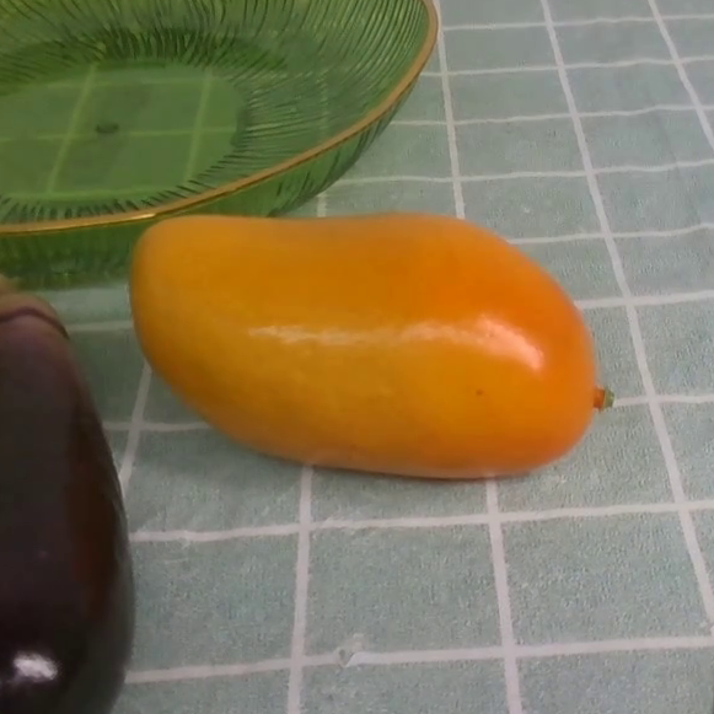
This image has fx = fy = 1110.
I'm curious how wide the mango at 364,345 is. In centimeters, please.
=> 6
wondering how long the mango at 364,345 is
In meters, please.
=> 0.11
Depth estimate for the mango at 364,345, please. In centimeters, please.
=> 25
